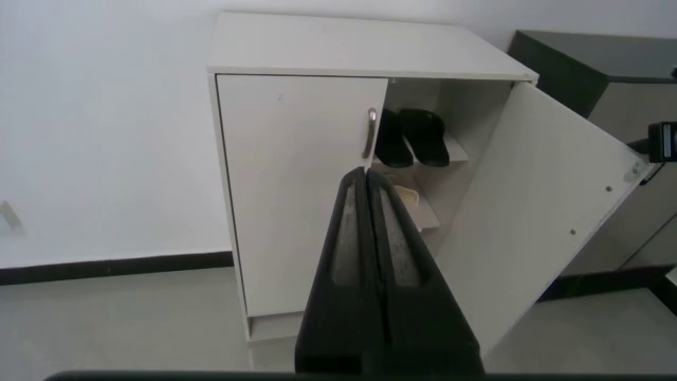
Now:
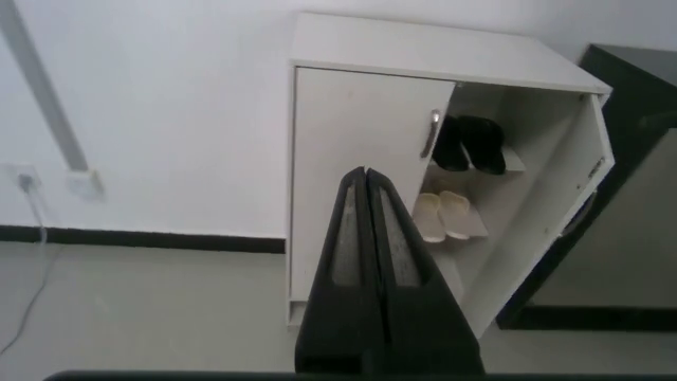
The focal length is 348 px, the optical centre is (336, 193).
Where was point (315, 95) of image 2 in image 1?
[242, 103]
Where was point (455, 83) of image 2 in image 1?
[388, 79]
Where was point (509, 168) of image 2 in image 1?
[453, 159]
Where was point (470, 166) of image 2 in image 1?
[414, 161]
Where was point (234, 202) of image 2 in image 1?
[175, 219]
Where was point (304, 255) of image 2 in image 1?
[254, 270]
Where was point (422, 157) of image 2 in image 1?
[364, 157]
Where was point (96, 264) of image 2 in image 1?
[21, 305]
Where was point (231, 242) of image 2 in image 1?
[178, 262]
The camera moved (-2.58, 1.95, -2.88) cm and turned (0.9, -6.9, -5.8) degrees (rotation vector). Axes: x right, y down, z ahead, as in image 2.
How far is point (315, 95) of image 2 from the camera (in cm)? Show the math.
Match in image 1: (242, 103)
Lens distortion: small
Without the rotation = (242, 103) rotated by (-0.9, 6.9, 5.8) degrees = (295, 104)
Shift in x = 295 - 315 = -20 px
Pixels from centre = 295 - 336 = -41 px
Depth = (focal length * move right - pixels from centre * move ahead) / shift = (348 * (-2.58) - (-41) * (-2.88)) / (-20) = (-897.84 - 118.08) / (-20) = -1015.92 / (-20) = 50.8 cm
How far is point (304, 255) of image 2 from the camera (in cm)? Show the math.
Match in image 1: (254, 270)
Lens distortion: small
Without the rotation = (254, 270) rotated by (-0.9, 6.9, 5.8) degrees = (290, 268)
Shift in x = 290 - 304 = -14 px
Pixels from centre = 290 - 336 = -46 px
Depth = (focal length * move right - pixels from centre * move ahead) / shift = (348 * (-2.58) - (-46) * (-2.88)) / (-14) = (-897.84 - 132.48) / (-14) = -1030.32 / (-14) = 73.6 cm
